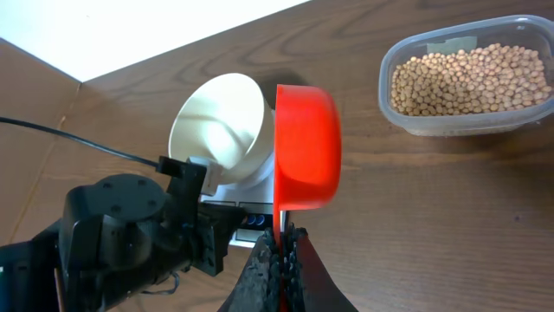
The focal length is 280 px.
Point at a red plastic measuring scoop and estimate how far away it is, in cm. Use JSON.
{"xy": [308, 152], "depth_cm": 9.2}
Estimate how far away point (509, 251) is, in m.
0.27
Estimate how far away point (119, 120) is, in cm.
73.8
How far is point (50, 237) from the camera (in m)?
0.25
